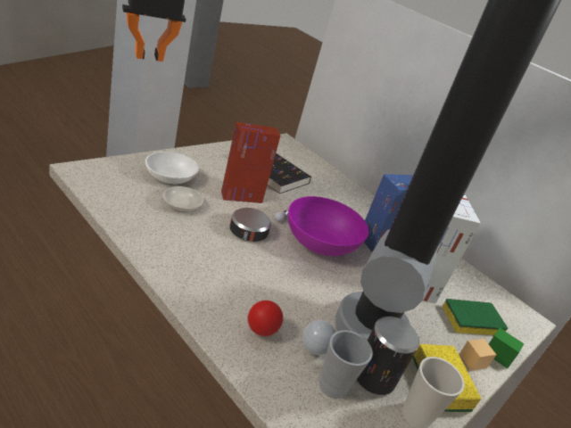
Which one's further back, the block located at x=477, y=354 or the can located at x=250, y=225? the can
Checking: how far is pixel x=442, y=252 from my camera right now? around 37.4 in
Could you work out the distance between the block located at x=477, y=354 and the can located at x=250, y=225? around 19.8 in
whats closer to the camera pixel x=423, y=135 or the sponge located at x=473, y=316 the sponge located at x=473, y=316
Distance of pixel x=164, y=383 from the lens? around 67.5 in
